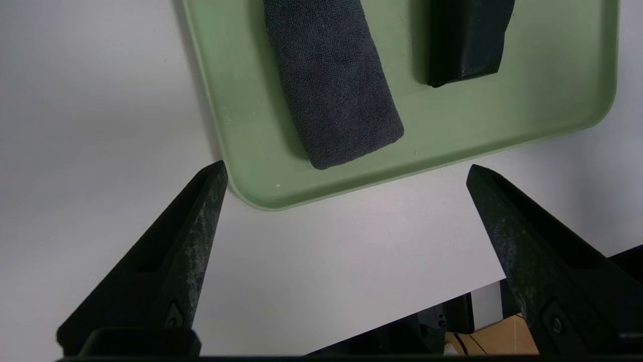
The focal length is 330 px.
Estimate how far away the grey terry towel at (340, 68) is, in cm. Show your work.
Real span ≈ 6.8 cm
Edge pixels: (283, 88), (378, 56)
Span in pixels = √((378 − 283)² + (88 − 56)²) = 100 px
Distance from the camera = focal length × real span ÷ span in pixels = 330 × 6.8 ÷ 100 = 22.4 cm
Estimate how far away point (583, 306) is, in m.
0.068
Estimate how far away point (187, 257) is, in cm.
8.5
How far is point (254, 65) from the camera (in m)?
0.232
